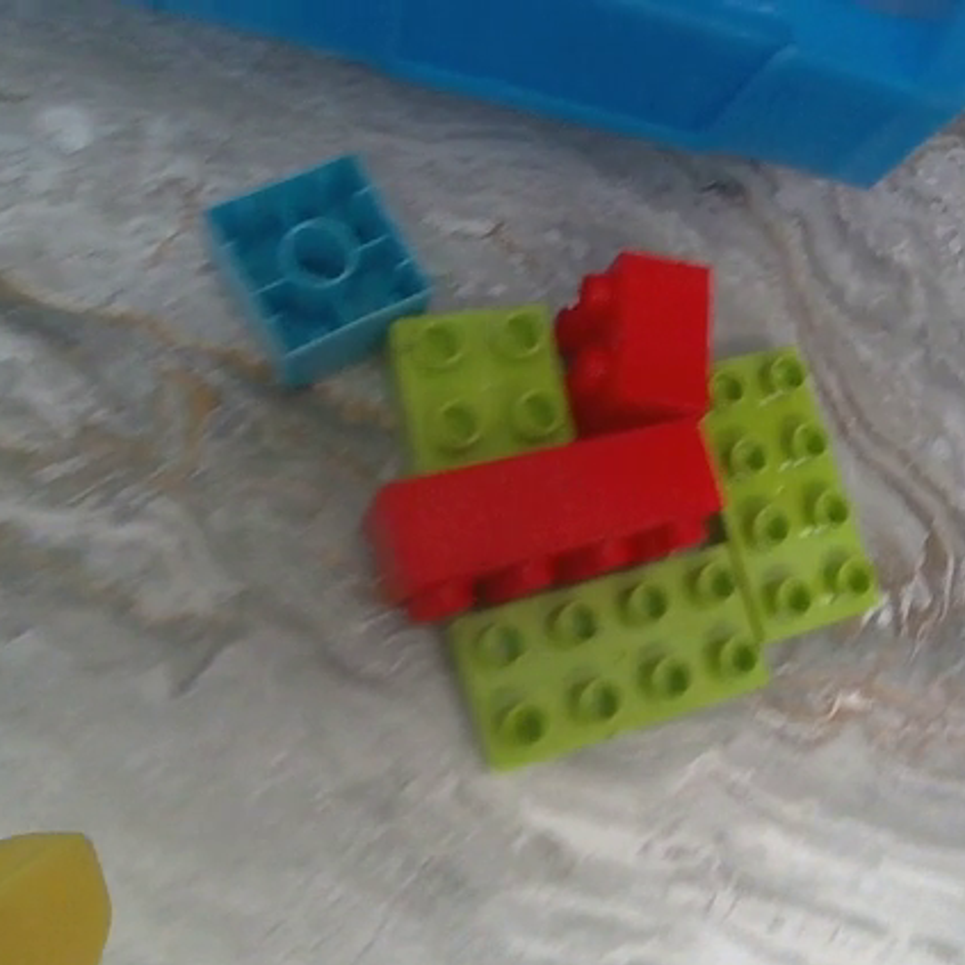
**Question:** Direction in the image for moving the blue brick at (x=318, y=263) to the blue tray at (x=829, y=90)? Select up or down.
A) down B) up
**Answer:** B) up

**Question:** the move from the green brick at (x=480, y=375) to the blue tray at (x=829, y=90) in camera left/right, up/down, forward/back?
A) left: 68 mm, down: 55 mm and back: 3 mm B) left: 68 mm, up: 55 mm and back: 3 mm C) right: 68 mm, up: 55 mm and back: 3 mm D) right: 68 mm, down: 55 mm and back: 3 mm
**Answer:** C) right: 68 mm, up: 55 mm and back: 3 mm

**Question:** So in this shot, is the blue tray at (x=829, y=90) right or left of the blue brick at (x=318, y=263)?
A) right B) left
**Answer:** A) right

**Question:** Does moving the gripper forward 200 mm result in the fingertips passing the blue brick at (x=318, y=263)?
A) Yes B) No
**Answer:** A) Yes

